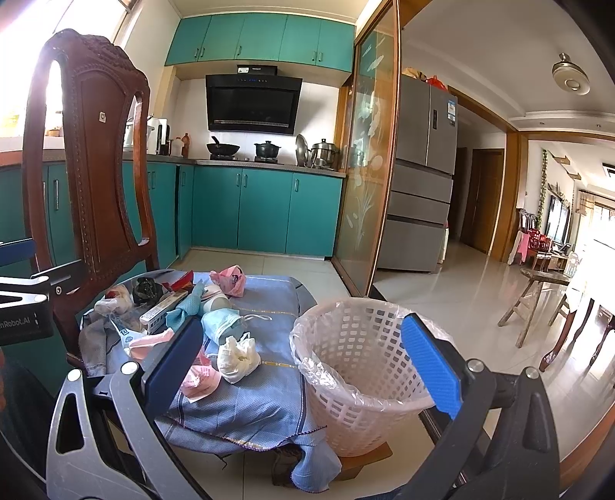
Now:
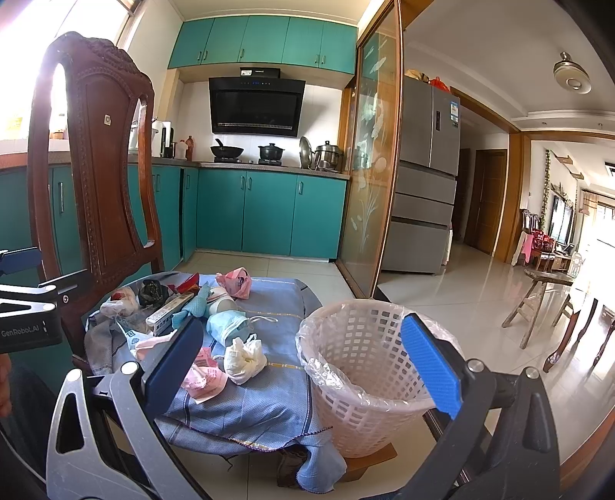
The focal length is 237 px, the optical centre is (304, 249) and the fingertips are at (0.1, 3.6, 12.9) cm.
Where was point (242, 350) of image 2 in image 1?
[235, 348]
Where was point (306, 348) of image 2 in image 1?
[300, 346]
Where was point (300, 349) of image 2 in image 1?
[294, 347]
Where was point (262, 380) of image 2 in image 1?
[255, 379]
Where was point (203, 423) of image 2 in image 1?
[197, 422]
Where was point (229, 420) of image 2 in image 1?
[223, 419]
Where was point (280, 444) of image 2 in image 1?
[274, 444]
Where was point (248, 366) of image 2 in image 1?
[241, 365]
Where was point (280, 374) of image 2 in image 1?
[274, 372]
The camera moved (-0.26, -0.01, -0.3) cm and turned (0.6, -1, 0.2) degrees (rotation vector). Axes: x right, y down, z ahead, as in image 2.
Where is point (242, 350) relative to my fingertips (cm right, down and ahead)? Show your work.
In image 1: (235, 348)
Lens distortion: small
Without the rotation = (235, 348) rotated by (-0.6, 1, -0.2) degrees = (240, 351)
Shift in x = 240 - 242 = -2 px, too small to triangulate
Depth by eye ≈ 30.2 cm
Right of the camera ≈ -8.7 cm
Down from the camera ≈ 14.0 cm
From the fingertips = (right, down, depth) - fingertips = (-8.7, 14.0, 30.2) - (0.1, 3.6, 12.9) = (-8.8, 10.4, 17.3) cm
Is that point where the fingertips would close? no
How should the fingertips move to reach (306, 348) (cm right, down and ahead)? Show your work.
In image 1: (300, 346)
Lens distortion: small
Without the rotation = (300, 346) rotated by (-0.6, 1, -0.2) degrees = (304, 349)
Shift in x = 304 - 306 = -2 px, too small to triangulate
Depth by eye ≈ 31.3 cm
Right of the camera ≈ 0.3 cm
Down from the camera ≈ 13.8 cm
From the fingertips = (right, down, depth) - fingertips = (0.3, 13.8, 31.3) - (0.1, 3.6, 12.9) = (0.2, 10.2, 18.4) cm
Is that point where the fingertips would close? no
